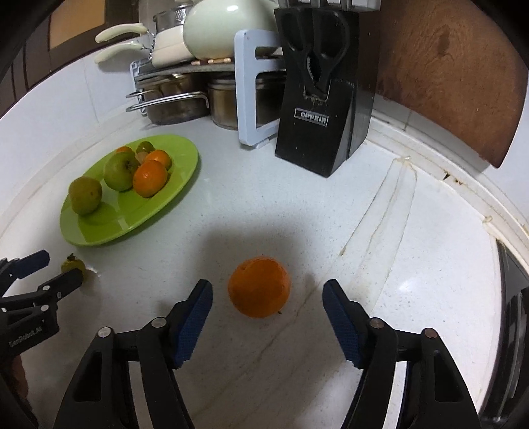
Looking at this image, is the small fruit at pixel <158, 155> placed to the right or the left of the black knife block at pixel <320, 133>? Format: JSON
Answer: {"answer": "left"}
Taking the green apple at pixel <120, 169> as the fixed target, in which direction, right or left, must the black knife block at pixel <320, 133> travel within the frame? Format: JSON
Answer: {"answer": "left"}
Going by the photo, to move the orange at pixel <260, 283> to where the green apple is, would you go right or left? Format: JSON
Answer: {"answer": "left"}
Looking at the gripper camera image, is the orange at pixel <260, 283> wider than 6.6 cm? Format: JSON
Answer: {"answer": false}
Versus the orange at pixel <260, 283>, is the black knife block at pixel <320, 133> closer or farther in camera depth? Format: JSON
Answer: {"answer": "farther"}
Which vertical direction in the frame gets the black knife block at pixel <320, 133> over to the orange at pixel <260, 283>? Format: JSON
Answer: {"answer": "down"}
